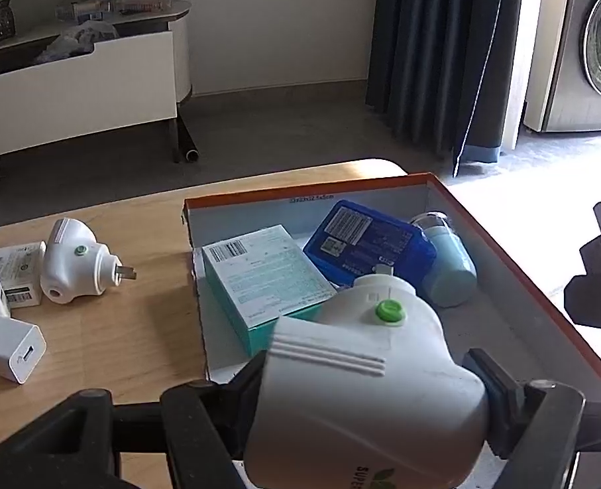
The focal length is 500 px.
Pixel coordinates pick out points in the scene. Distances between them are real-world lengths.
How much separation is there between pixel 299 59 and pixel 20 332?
157.9 centimetres

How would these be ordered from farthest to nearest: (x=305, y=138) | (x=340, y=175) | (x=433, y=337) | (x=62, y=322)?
(x=305, y=138)
(x=340, y=175)
(x=62, y=322)
(x=433, y=337)

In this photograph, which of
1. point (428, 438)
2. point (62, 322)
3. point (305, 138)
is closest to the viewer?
point (428, 438)

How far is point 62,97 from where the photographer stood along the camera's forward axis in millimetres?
1073

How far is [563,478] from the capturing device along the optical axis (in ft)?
0.20

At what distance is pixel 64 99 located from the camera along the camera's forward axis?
1.08 m

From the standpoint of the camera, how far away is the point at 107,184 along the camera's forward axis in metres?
1.32

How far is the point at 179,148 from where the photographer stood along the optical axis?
1.46 meters

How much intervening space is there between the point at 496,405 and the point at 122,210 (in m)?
0.45

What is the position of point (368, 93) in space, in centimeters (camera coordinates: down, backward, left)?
(-55.0, -173.0, -23.6)

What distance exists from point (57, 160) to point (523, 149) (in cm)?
153.8

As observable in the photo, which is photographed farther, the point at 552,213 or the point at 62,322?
the point at 552,213

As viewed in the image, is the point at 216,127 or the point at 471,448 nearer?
the point at 471,448

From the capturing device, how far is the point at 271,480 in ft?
0.34

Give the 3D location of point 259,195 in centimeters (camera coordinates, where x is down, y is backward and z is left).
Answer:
(-4.1, -41.9, 3.5)

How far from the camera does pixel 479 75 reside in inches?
45.32

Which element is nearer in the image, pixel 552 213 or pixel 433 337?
pixel 433 337

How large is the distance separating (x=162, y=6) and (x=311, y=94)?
2.345 ft

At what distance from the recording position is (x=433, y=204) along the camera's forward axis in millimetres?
449

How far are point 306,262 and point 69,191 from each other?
1.15 m

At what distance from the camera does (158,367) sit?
1.057 ft

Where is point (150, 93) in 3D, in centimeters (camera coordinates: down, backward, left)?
(-37.3, -116.7, 38.4)

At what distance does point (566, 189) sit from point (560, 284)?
49.2cm
